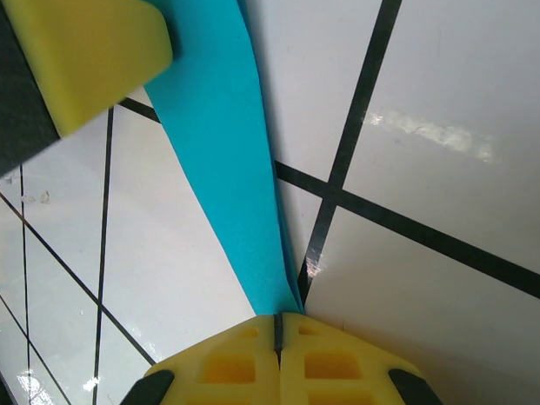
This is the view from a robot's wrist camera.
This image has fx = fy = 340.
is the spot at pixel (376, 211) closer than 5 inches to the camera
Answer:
yes
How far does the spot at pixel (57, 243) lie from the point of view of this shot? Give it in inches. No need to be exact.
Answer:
It's about 7 inches away.
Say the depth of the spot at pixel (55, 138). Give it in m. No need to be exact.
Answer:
0.08 meters.
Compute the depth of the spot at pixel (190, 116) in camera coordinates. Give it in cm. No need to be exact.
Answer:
It's about 10 centimeters away.
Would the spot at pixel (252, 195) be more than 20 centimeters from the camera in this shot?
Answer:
no
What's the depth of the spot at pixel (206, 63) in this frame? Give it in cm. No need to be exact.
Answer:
It's 9 centimeters away.
